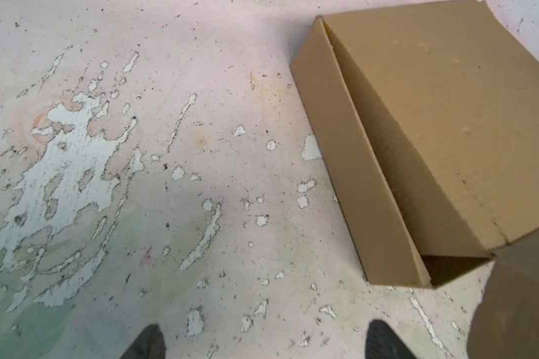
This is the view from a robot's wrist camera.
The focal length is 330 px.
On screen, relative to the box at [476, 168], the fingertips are lower.
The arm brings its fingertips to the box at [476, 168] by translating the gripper 11.0 cm to the right, 0.1 cm up and 8.3 cm forward.
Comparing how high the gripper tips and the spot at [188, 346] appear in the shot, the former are higher.
